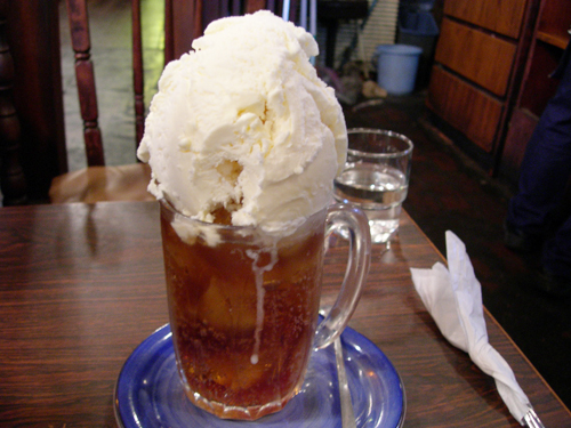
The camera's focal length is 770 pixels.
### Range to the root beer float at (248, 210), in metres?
Around 0.470 m.

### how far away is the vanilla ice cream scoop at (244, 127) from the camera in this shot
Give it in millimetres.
It's about 465 mm away.

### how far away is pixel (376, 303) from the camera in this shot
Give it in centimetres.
Close to 68.8 cm.

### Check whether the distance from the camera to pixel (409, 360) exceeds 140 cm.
no

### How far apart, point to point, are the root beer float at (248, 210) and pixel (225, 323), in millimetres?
Roughly 90 mm.

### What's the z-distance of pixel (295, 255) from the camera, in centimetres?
Roughly 50.7 cm from the viewpoint.

